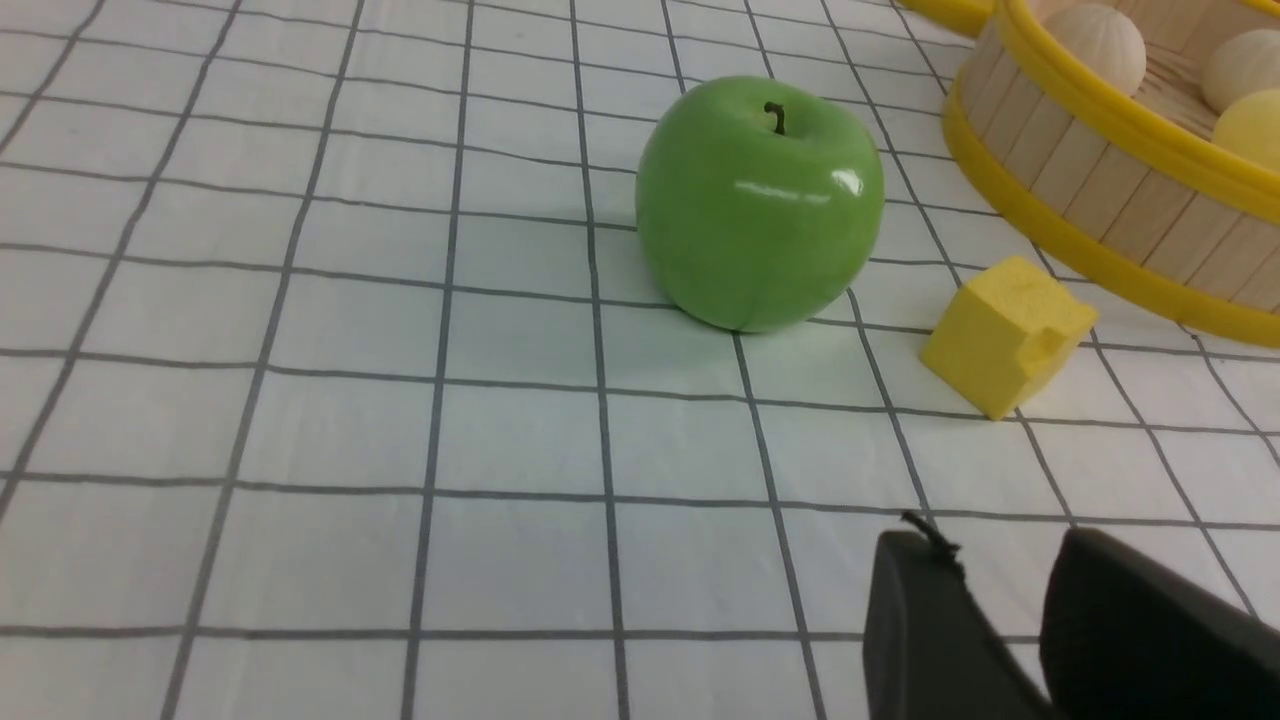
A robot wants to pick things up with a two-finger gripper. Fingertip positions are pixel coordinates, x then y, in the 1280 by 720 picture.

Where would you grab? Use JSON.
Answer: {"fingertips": [[902, 294], [1105, 410]]}

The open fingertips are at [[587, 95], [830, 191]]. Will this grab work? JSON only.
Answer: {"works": false, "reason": "finger_hits_object"}

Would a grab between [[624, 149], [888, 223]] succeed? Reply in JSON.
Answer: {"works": true}

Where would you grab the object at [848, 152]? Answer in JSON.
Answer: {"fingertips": [[631, 148], [887, 259]]}

